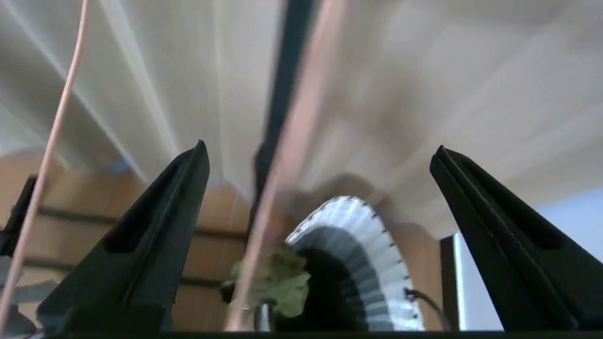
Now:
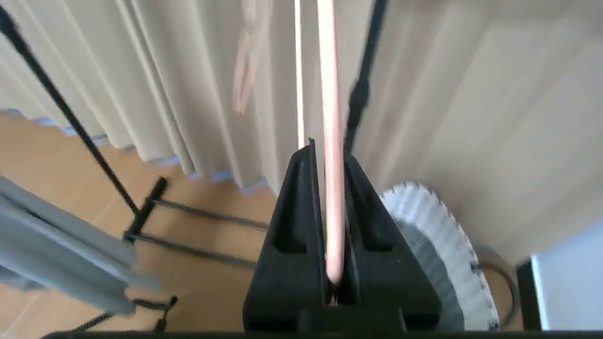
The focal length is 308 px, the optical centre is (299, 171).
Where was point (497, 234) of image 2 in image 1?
[424, 208]
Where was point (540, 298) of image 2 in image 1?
[457, 269]
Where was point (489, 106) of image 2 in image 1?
[432, 103]
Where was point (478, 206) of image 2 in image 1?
[409, 188]
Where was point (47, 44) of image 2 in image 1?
out of view
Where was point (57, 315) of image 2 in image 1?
out of view
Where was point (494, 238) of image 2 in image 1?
[421, 212]
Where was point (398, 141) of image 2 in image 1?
[328, 133]
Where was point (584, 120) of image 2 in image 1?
[525, 123]
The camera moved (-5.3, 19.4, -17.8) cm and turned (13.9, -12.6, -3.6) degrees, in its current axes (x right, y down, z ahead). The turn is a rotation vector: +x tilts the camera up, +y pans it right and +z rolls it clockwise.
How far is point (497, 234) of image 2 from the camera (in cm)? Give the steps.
Match in image 1: (424, 208)
Lens distortion: small
Without the rotation = (424, 208) rotated by (-13.9, 12.6, 3.6) degrees = (519, 311)
Parallax in y = 311 - 234 = 77 px
Pixels from centre = 311 - 171 = 140 px
Depth = (focal length × move down - pixels from centre × move ahead) / parallax = (308 × 19.4 - 140 × (-17.8)) / 77 = (5975.2 - (-2492)) / 77 = 8467.2 / 77 = 110.0 cm
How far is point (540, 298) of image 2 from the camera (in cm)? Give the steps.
Match in image 1: (457, 269)
Lens distortion: small
Without the rotation = (457, 269) rotated by (-13.9, 12.6, 3.6) degrees = (575, 403)
Parallax in y = 403 - 298 = 105 px
Pixels from centre = 403 - 171 = 232 px
Depth = (focal length × move down - pixels from centre × move ahead) / parallax = (308 × 19.4 - 232 × (-17.8)) / 105 = (5975.2 - (-4129.6)) / 105 = 10104.8 / 105 = 96.2 cm
